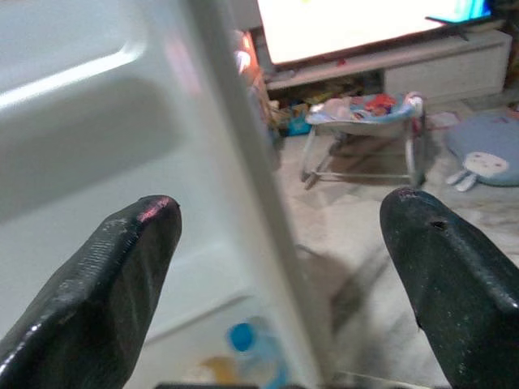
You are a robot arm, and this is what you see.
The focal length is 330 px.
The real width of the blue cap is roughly 29 mm.
